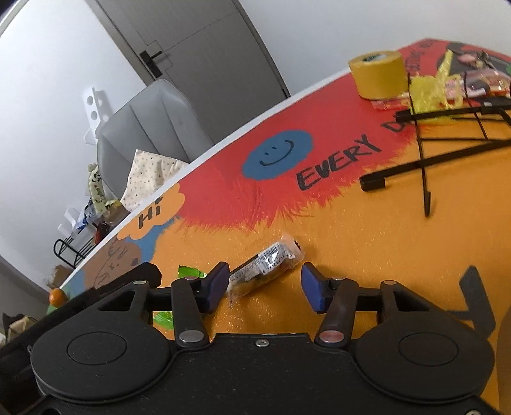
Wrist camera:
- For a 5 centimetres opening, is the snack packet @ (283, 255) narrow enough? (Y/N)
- Y
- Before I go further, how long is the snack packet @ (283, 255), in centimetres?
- 6.5 centimetres
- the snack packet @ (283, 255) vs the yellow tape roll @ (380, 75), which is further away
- the yellow tape roll
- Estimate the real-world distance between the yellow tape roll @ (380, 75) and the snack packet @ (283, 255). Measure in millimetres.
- 253 millimetres
